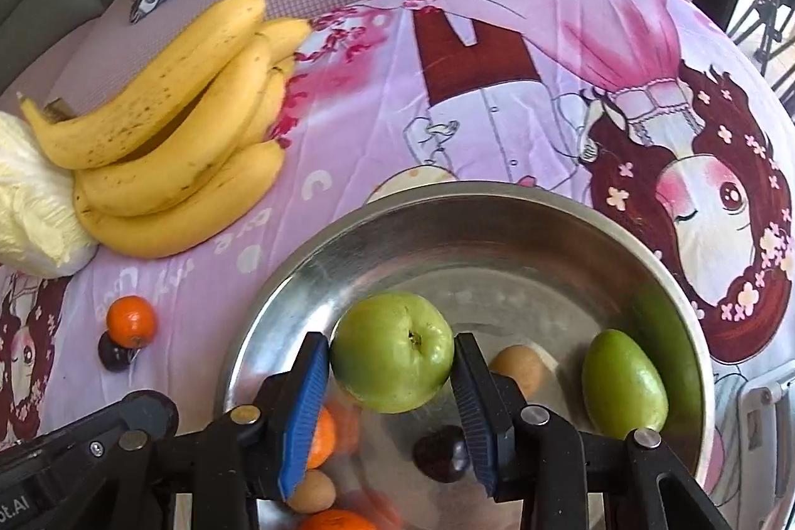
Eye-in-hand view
If this photo were flipped horizontally, which side would the green mango be on, left or right?
Answer: left
After a left-right flip of the image, is the green mango to the right or left of the dark cherry near (440,454)?
Answer: left
